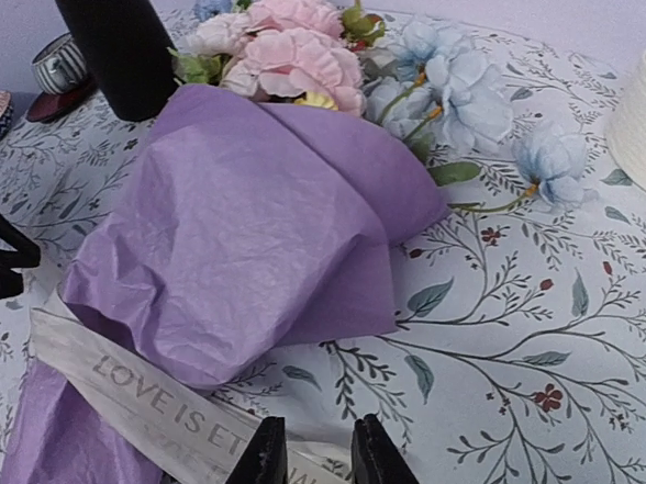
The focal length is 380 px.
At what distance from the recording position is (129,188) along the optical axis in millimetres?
147

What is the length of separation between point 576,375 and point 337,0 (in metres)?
0.504

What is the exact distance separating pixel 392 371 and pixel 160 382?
116 millimetres

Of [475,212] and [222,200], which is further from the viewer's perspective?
[475,212]

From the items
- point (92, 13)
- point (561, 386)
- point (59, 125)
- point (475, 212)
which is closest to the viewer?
point (561, 386)

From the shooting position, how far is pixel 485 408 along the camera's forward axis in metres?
0.168

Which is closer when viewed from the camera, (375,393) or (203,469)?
(203,469)

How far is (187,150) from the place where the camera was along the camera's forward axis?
149 mm

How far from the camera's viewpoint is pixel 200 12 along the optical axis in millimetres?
326

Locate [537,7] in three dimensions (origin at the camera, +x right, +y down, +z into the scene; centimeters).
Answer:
(24.1, -26.0, 31.2)

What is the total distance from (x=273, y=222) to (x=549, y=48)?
15.68 inches

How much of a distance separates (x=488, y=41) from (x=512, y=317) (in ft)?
1.052

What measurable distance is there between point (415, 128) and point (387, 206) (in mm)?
76

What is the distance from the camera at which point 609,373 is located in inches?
6.31

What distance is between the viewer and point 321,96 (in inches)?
6.99

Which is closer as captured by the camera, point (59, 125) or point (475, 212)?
point (475, 212)

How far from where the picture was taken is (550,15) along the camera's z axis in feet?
1.019

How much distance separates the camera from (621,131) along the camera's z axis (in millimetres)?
219

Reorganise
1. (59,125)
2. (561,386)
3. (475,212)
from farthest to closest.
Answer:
(59,125) → (475,212) → (561,386)

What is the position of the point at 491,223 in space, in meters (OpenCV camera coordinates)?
(0.110, -0.012, 0.227)

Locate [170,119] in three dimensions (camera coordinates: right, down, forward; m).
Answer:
(-0.073, -0.059, 0.164)

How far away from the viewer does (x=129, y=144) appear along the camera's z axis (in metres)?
0.347

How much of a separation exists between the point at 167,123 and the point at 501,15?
15.57 inches
